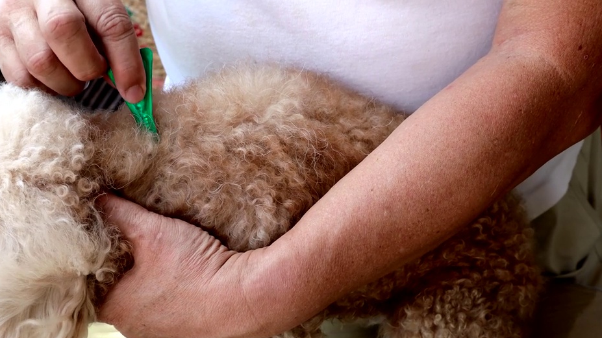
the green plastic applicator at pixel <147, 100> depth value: 0.519 m.
